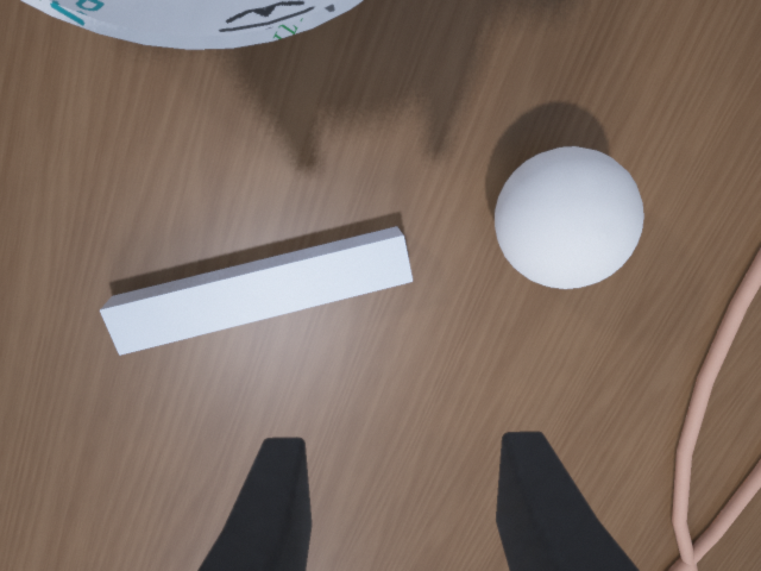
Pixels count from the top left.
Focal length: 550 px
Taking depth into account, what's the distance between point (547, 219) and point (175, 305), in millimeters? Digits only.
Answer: 113
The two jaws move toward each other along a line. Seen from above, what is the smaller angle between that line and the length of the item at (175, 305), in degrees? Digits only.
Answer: 11
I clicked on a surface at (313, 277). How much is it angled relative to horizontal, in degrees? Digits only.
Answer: 0
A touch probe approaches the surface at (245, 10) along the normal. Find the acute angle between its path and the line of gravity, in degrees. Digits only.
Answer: 51
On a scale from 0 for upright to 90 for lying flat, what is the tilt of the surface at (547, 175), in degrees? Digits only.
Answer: 26
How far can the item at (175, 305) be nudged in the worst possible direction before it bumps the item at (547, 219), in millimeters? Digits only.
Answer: 28
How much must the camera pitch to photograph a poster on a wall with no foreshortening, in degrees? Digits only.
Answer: 68
